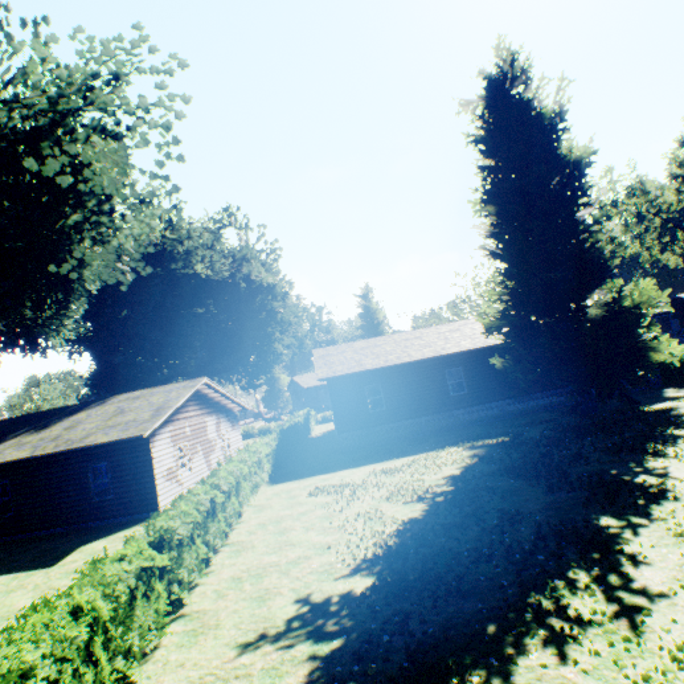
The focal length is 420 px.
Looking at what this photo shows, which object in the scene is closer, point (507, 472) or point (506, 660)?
point (506, 660)

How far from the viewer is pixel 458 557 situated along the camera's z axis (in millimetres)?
9009

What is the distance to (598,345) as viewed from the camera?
63.9 ft

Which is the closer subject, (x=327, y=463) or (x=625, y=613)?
(x=625, y=613)

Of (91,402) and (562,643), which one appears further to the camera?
(91,402)

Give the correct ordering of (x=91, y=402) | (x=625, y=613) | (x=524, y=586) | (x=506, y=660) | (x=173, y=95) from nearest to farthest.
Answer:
1. (x=506, y=660)
2. (x=625, y=613)
3. (x=524, y=586)
4. (x=173, y=95)
5. (x=91, y=402)

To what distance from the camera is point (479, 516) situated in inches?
428

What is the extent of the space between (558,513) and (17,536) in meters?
22.0

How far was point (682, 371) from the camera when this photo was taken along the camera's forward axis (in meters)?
25.1

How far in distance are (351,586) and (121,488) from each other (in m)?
14.1

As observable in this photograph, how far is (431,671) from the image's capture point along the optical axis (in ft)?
19.0

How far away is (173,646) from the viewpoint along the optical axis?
776 cm

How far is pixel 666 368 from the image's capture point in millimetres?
26477

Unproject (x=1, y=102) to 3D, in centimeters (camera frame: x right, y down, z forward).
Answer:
(-1032, -727, 1269)

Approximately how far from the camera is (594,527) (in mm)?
9165

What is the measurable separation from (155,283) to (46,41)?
2101cm

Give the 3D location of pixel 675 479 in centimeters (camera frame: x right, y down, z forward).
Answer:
(852, 351, 1093)

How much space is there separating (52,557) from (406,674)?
48.7 feet

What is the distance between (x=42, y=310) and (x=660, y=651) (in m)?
20.6

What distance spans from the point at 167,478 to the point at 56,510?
5029 mm

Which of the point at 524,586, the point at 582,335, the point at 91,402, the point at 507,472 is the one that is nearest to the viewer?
the point at 524,586

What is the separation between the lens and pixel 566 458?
48.4 feet

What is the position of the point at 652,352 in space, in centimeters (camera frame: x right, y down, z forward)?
(1501, 50, 2054)
